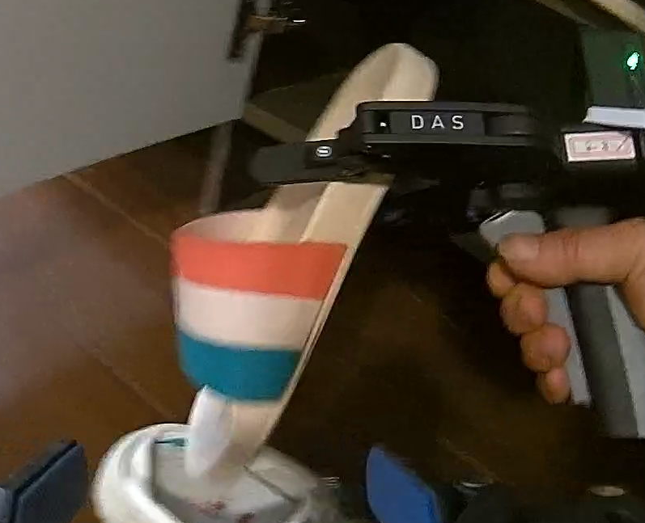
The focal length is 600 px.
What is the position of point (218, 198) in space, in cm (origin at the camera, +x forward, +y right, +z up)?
(61.3, -10.5, 6.5)

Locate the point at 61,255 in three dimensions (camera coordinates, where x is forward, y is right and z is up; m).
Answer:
(0.505, -0.230, 0.009)

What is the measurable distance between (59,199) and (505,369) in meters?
0.467

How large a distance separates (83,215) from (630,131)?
19.23 inches

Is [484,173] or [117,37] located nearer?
[484,173]

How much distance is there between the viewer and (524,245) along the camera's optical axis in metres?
0.241

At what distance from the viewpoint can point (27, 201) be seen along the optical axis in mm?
543

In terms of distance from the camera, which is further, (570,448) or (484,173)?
(570,448)

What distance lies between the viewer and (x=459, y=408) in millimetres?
508

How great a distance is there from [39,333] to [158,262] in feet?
0.451

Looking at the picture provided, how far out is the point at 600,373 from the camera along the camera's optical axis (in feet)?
0.781

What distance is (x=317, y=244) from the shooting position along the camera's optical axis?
9.45 inches

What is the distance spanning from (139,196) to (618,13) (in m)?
0.478

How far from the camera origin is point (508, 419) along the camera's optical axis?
0.510 metres

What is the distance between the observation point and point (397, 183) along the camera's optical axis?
24.8 centimetres

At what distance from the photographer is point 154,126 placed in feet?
1.457

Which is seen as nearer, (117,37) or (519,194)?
(519,194)

